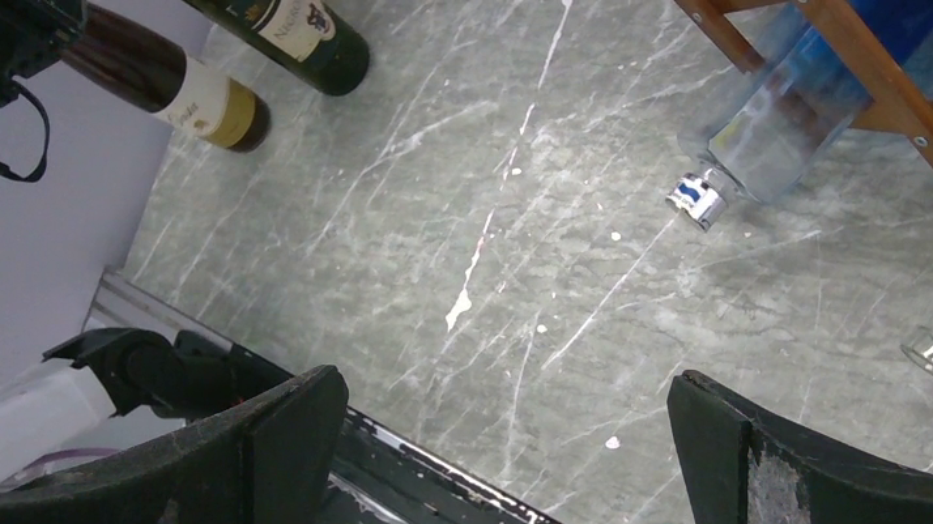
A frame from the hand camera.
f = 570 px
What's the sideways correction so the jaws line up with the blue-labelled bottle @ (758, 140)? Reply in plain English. 5.4 inches to the right, roughly.
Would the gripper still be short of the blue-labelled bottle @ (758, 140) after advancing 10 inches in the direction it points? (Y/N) N
